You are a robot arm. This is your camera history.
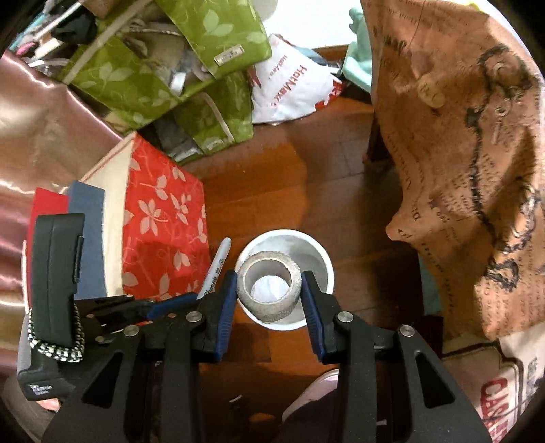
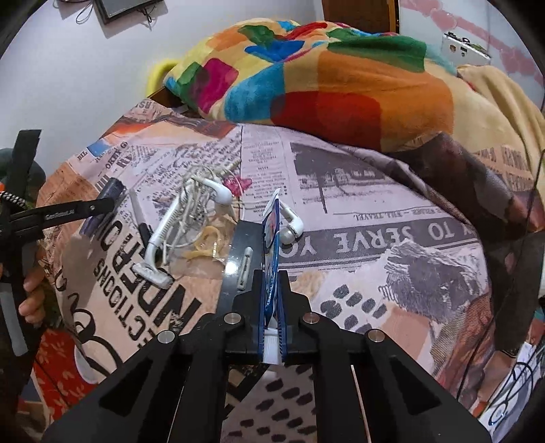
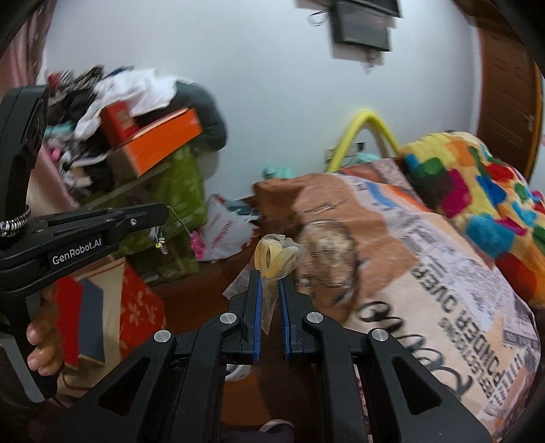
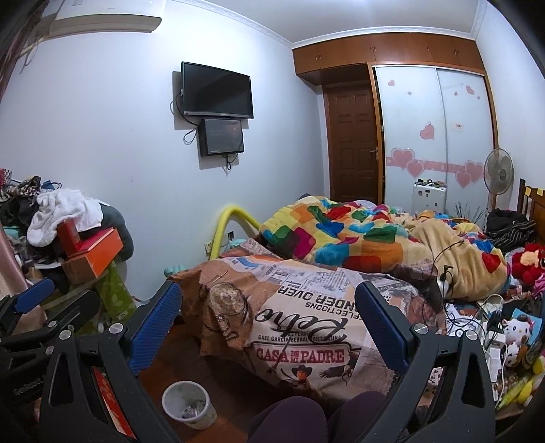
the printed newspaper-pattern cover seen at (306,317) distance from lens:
0.561 m
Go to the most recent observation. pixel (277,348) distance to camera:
0.522 m
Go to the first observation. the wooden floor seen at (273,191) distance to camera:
0.622 m
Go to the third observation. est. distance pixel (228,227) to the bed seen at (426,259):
0.820 m
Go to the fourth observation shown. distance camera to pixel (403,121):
1.741 m
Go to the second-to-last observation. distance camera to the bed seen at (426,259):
0.331 m
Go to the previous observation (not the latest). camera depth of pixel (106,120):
0.396 m
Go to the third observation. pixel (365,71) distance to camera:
0.926 m
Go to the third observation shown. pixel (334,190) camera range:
0.474 m
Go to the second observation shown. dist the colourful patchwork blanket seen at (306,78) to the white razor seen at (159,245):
0.276 m
